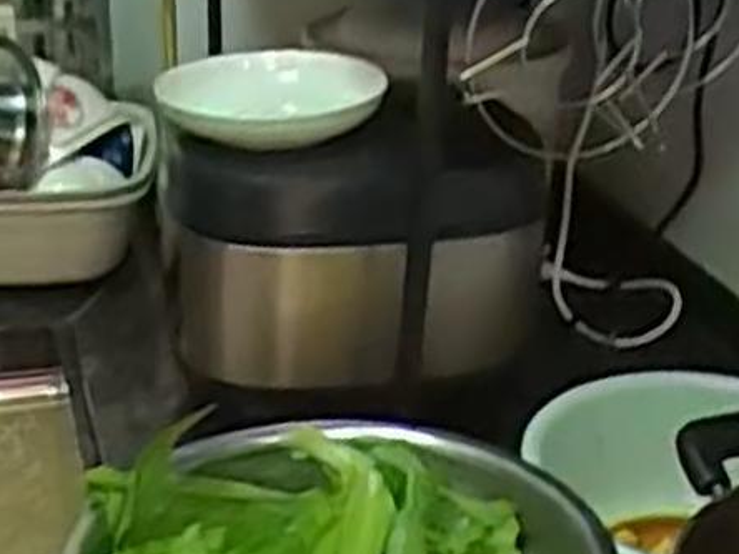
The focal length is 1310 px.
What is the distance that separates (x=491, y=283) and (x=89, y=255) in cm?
37.9

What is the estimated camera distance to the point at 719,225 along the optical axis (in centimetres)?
118.5

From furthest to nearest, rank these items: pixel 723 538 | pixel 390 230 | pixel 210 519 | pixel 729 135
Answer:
1. pixel 729 135
2. pixel 390 230
3. pixel 210 519
4. pixel 723 538

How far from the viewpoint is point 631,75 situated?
850 mm

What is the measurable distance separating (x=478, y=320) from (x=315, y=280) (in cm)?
14.6

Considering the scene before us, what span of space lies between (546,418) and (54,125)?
0.495 m

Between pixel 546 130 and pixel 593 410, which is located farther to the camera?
pixel 546 130

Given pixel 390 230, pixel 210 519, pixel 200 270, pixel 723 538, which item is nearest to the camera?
pixel 723 538

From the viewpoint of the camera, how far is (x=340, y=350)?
3.214ft

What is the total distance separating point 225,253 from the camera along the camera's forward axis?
2.930ft

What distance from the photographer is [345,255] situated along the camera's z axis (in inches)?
34.45

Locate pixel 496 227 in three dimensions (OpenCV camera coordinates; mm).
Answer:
(88, -35, 915)

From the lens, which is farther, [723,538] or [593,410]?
[593,410]

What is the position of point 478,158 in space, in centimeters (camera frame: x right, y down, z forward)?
(6.8, -7.3, 81.9)

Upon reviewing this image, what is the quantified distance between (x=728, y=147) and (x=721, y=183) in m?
0.033

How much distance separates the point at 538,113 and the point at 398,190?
0.417 m

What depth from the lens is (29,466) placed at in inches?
45.21

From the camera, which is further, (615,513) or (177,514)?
(615,513)

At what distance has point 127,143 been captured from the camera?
1122 mm

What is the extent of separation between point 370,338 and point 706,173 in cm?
42.0

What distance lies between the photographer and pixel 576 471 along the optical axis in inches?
35.42

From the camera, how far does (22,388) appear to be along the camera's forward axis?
1.112 metres

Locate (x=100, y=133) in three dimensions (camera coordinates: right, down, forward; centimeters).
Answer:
(-23.4, -12.5, 112.6)
